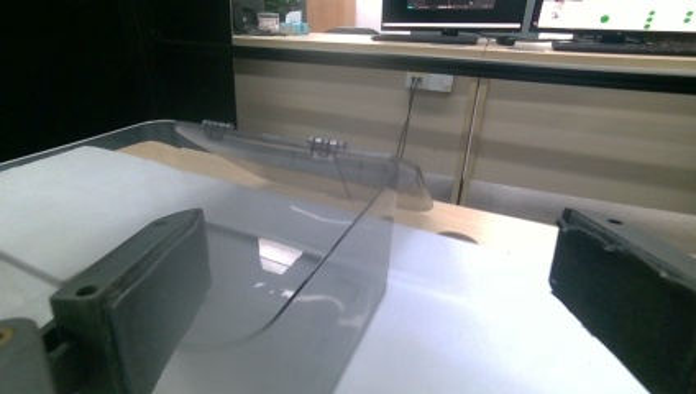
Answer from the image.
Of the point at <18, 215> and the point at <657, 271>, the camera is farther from the point at <18, 215>.
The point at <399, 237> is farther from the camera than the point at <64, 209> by 68mm.
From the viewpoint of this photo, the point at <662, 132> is 1130mm away.
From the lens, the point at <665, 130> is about 1126mm away.
